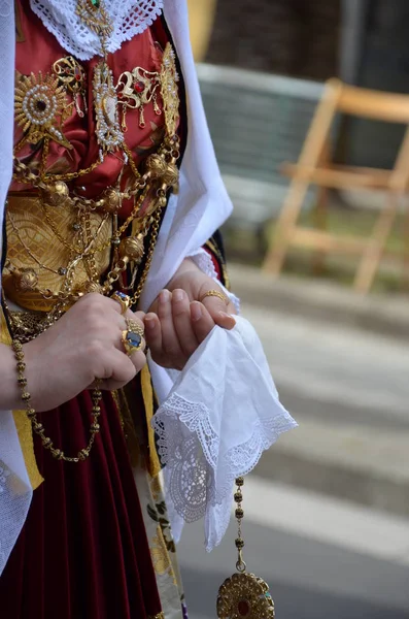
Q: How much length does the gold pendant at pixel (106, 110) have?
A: Approximately 2.7 inches.
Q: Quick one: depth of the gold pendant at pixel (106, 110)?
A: Approximately 44.2 inches.
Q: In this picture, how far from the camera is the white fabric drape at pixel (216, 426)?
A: Approximately 44.8 inches.
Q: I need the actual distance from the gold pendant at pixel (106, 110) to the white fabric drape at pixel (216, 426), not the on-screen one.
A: Approximately 10.0 inches.
